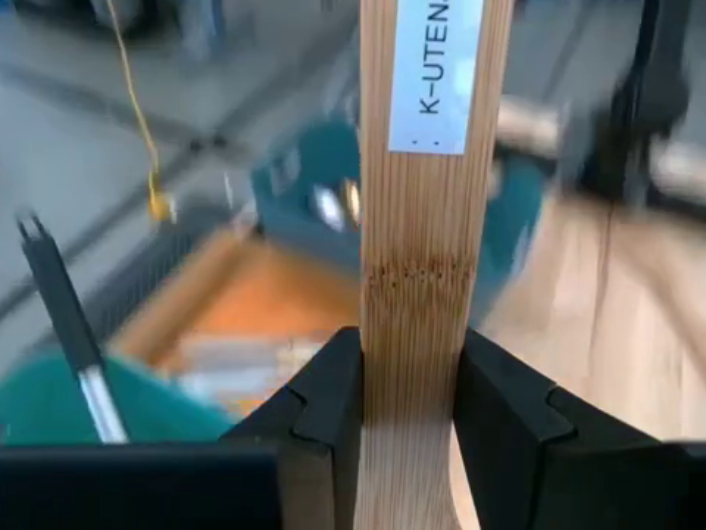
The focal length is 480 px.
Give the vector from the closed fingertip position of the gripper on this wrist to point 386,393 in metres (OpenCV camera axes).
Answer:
(-0.006, 0.005, -0.018)

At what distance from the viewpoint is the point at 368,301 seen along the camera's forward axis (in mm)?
86

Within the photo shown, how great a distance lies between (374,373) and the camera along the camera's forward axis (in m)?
0.090

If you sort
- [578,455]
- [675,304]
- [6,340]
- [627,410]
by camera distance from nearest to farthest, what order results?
[578,455]
[627,410]
[675,304]
[6,340]

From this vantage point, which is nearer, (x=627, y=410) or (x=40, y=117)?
(x=627, y=410)

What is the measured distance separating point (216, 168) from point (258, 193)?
1.710 m

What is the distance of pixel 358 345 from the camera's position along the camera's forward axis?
3.70 inches

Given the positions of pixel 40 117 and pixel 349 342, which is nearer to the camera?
pixel 349 342

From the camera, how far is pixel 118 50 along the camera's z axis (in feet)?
8.884

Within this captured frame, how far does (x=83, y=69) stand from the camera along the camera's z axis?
255.1cm

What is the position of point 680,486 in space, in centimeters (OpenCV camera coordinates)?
(2.6, 1.8, 3.7)

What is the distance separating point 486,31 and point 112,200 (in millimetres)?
2075

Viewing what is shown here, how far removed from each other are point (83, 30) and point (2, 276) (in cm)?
192.1

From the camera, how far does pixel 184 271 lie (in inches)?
18.34

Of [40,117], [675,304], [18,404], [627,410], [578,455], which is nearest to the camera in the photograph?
[578,455]

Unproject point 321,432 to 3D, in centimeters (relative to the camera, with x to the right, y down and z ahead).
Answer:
(-0.4, 2.2, 6.2)

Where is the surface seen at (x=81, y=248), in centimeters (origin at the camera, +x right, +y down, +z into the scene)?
(-97.2, -6.0, 171.5)

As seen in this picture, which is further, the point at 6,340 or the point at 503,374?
the point at 6,340

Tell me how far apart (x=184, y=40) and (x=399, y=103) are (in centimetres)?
322.1

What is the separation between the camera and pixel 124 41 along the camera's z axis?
8.976 ft

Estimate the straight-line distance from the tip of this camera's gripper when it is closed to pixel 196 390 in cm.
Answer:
37.8

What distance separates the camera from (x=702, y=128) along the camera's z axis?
2.412 m

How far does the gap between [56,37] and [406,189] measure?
11.262 ft

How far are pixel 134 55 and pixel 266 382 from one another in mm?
2823

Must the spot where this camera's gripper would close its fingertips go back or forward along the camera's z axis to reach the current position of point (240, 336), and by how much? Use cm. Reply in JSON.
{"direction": "forward", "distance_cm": 37.4}

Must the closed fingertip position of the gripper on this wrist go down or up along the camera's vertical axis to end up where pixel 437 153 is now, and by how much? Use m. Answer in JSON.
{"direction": "up", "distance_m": 0.038}

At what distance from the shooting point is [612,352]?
1.609 feet
